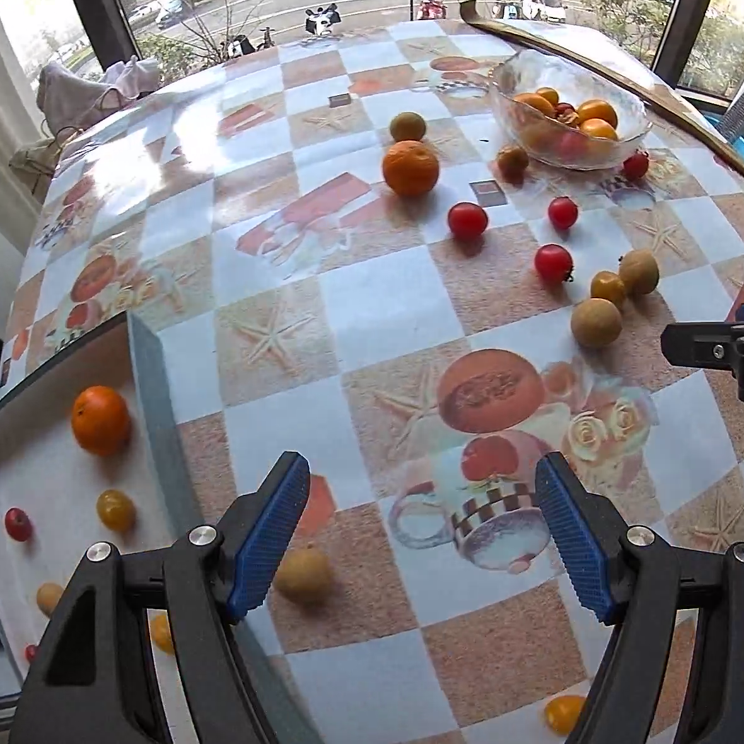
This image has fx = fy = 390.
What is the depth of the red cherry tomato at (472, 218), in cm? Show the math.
Physical size ≈ 2.3 cm
Opposite edges: (448, 225), (487, 215)
Apparent size = √((487 − 448)² + (225 − 215)²) = 40 px
Depth = focal length × physical size / apparent size = 390 × 2.3 / 40 = 22.4 cm
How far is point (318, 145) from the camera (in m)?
0.26
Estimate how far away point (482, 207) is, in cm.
23.3
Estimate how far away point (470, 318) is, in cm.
20.2
